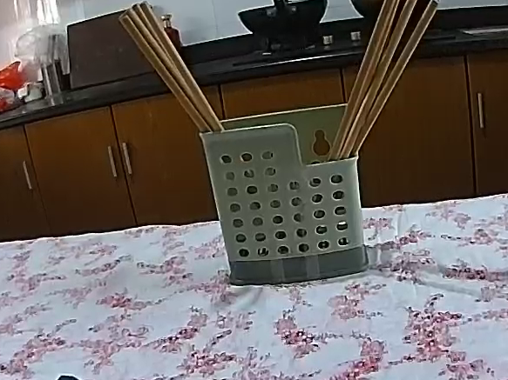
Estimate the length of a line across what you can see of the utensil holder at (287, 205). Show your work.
Physical size ≈ 12.3 cm
Opposite edges: (217, 207), (358, 187)
Size in the image = √((358 − 217)² + (207 − 187)²) = 142 px
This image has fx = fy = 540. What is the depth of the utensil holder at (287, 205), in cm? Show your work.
Depth = focal length × physical size / size in the image = 540 × 12.3 / 142 = 46.8 cm
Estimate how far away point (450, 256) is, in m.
0.49
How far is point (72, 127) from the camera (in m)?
1.69
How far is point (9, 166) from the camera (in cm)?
175.6
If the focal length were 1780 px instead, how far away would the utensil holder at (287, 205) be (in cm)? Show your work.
Depth = focal length × physical size / size in the image = 1780 × 12.3 / 142 = 154.2 cm
